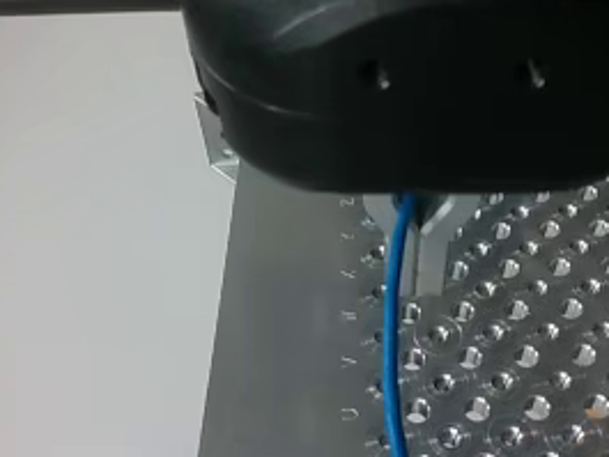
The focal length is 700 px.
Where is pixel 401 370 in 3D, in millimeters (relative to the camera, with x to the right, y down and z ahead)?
(34, 50, 242)

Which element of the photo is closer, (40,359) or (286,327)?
(286,327)

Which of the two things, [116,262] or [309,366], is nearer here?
[309,366]

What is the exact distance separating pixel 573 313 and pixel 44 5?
418 mm

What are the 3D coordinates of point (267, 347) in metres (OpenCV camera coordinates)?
(-0.013, 0.043, 0.254)

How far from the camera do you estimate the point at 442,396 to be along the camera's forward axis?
234mm

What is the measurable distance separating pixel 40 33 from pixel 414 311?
344mm

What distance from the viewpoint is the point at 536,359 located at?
9.49 inches

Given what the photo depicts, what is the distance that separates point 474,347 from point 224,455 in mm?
94

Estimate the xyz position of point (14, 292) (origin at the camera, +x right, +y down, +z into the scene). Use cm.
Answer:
(-12.1, 2.7, 30.6)

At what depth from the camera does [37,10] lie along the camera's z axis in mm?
507

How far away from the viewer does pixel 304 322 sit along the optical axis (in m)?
0.260

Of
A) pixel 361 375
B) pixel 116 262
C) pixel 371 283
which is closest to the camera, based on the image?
pixel 361 375

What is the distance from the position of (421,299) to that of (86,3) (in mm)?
360

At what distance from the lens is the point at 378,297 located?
26.5 centimetres

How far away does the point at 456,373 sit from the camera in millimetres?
240

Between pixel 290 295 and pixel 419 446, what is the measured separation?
77 millimetres

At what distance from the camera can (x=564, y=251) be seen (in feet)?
0.891

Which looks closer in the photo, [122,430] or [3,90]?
[122,430]

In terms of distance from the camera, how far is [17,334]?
11.40 inches

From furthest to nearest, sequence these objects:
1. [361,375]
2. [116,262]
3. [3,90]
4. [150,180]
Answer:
[3,90] → [150,180] → [116,262] → [361,375]

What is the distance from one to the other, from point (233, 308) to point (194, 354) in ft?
0.087

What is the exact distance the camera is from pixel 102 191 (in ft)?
1.186
